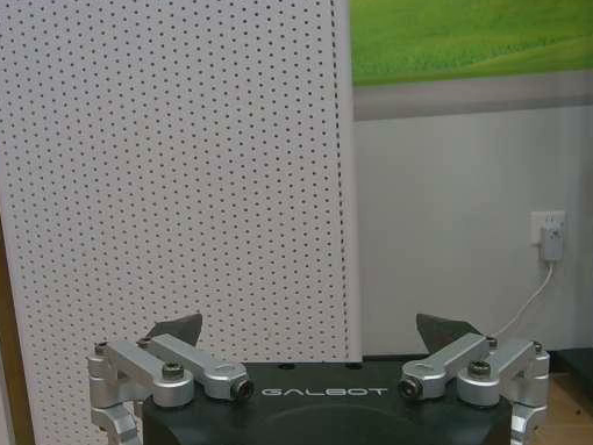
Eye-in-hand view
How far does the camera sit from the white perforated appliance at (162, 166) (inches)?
About 26.1 inches from the camera.
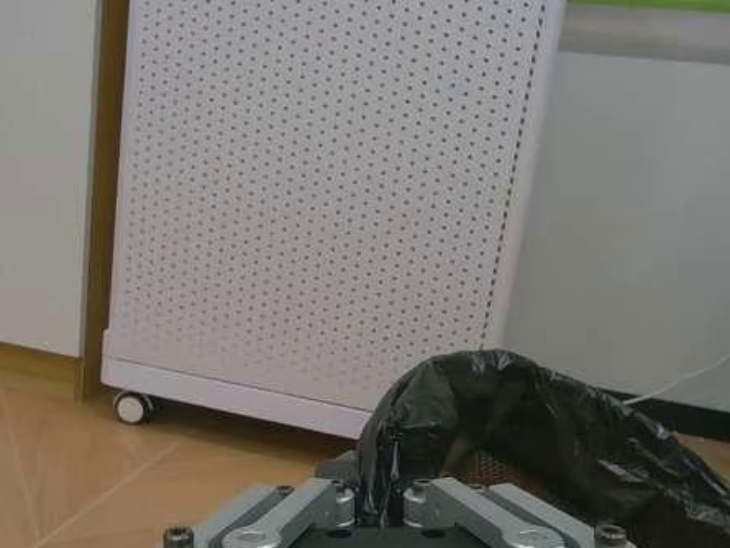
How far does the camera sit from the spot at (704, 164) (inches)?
About 48.3 inches from the camera.
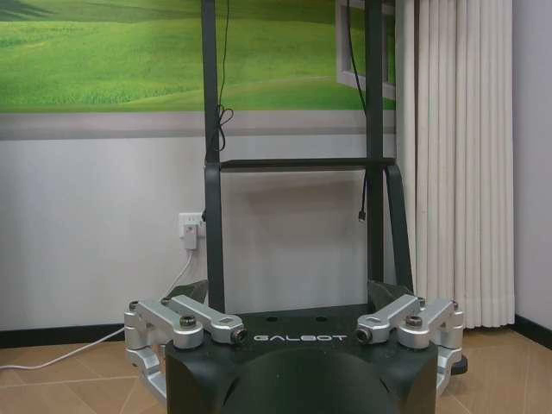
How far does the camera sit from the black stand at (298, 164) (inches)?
About 34.4 inches from the camera.
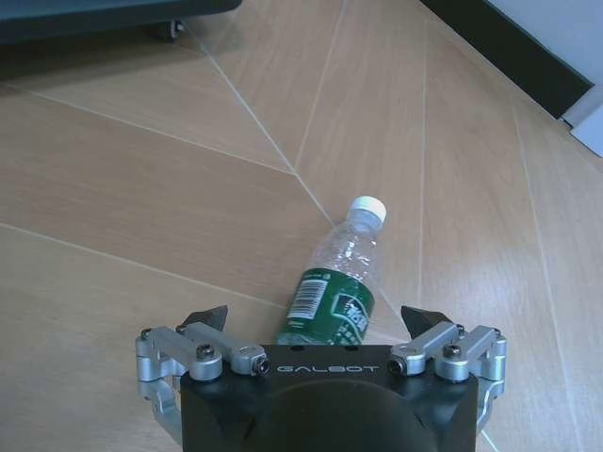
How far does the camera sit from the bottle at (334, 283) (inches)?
About 10.1 inches from the camera.
